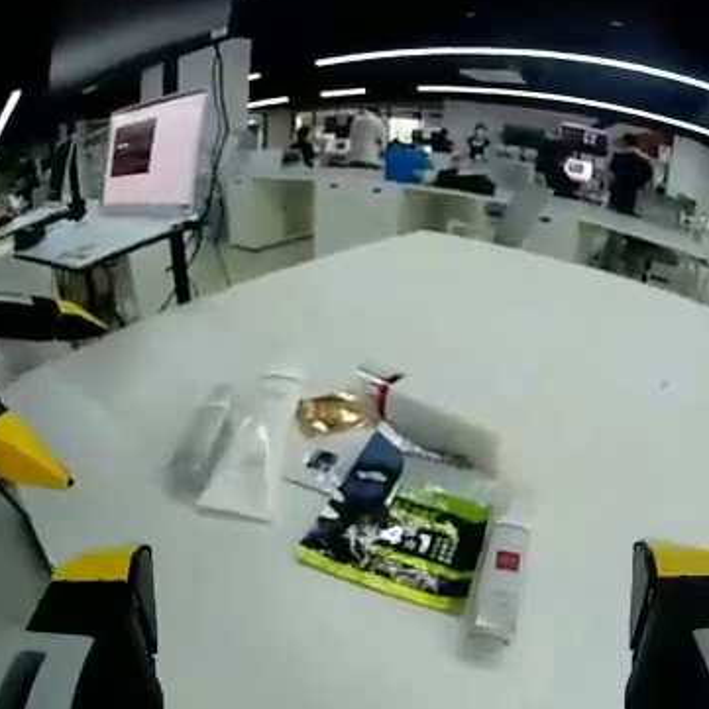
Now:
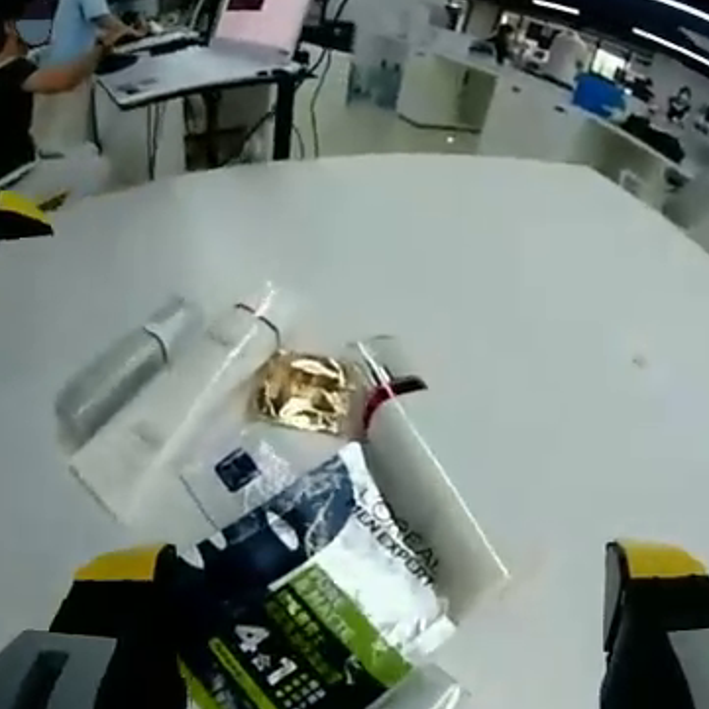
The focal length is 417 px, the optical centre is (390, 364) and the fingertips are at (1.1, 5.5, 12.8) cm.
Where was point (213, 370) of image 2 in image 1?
[277, 412]
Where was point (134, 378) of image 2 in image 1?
[220, 434]
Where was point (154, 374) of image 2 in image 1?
[231, 429]
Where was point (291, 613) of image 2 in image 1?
[407, 510]
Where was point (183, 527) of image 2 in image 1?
[308, 502]
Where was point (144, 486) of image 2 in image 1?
[269, 491]
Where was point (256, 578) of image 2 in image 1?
[373, 503]
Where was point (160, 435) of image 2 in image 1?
[263, 458]
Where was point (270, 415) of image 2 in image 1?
[319, 430]
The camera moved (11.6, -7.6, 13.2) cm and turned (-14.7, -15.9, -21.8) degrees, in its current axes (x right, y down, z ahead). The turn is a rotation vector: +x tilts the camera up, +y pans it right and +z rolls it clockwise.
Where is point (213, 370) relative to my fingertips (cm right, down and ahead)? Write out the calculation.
Same point in image 1: (277, 412)
Lens distortion: small
Without the rotation = (277, 412) rotated by (14.7, 15.9, 21.8) degrees = (403, 284)
Shift in x = 403 - 213 = 190 px
Pixels from centre = 403 - 390 = 13 px
Depth = (focal length × move right - pixels from centre × move ahead) / shift = (417 × 11.6 - 13 × 13.2) / 190 = (4837.2 - 171.6) / 190 = 4665.6 / 190 = 24.6 cm
Right of the camera ≈ -11.1 cm
Down from the camera ≈ 0.3 cm
Offset = (right, down, depth) - fingertips = (-11.1, 0.3, 24.6) - (1.1, 5.5, 12.8) = (-12.2, -5.2, 11.8) cm
If I closed now, would that point be between the fingertips? no
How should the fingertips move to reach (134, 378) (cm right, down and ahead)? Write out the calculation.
Same point in image 1: (220, 434)
Lens distortion: too large to triangulate
Depth by eye ≈ 22.6 cm
Right of the camera ≈ -16.0 cm
Down from the camera ≈ 0.8 cm
Offset = (right, down, depth) - fingertips = (-16.0, 0.8, 22.6) - (1.1, 5.5, 12.8) = (-17.1, -4.7, 9.8) cm
If I closed now, would that point be between the fingertips? no
